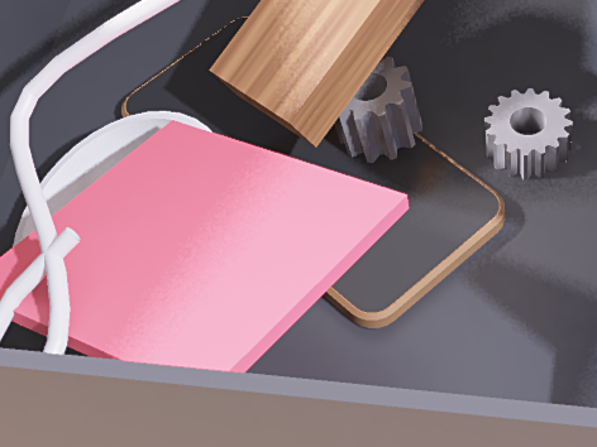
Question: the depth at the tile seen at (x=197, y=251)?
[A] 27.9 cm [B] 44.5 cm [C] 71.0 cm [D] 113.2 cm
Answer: [B] 44.5 cm

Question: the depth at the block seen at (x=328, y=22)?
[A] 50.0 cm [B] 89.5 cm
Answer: [A] 50.0 cm

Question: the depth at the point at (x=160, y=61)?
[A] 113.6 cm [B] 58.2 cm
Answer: [B] 58.2 cm

